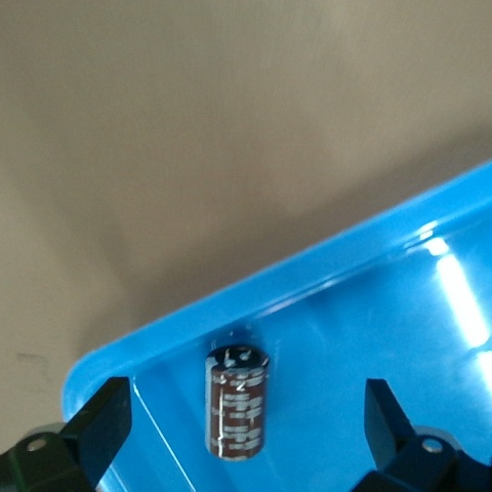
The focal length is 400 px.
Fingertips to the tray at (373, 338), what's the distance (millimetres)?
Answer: 67 mm.
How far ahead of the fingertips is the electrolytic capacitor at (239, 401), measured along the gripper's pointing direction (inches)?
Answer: 0.7 in.
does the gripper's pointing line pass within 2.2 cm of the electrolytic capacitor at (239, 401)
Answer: Yes.
